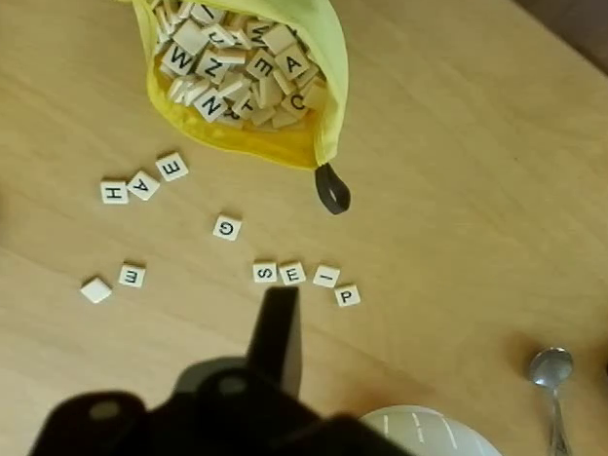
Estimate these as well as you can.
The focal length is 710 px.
What depth would a depth sensor at the camera report for the spot at x=460, y=250? No need to be exact.
60 cm
how about the yellow bag at x=307, y=2, is it farther than 60 cm from the camera
Return a boolean.
false
The spot at x=449, y=368 further away than the table at x=513, y=192? Return a boolean.
true
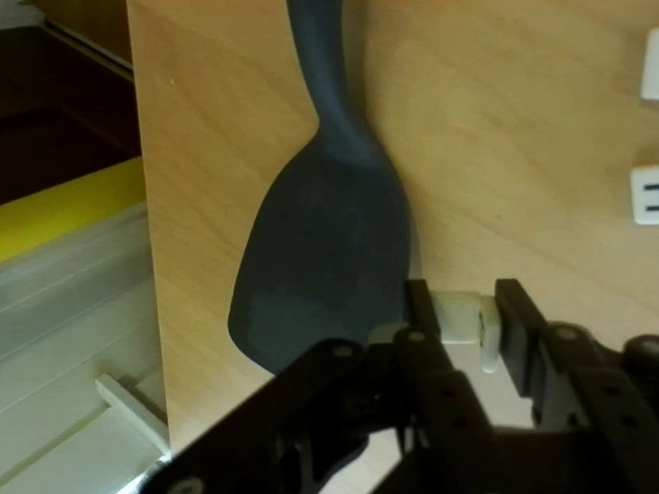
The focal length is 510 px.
What depth would a depth sensor at the camera report for the spot at x=449, y=175? No need to be exact.
20 cm
how about the spot at x=606, y=436, is it farther than 3.4 cm from the camera
Return a boolean.
true
The spot at x=313, y=381 further away than the spot at x=112, y=382? Return a boolean.
false
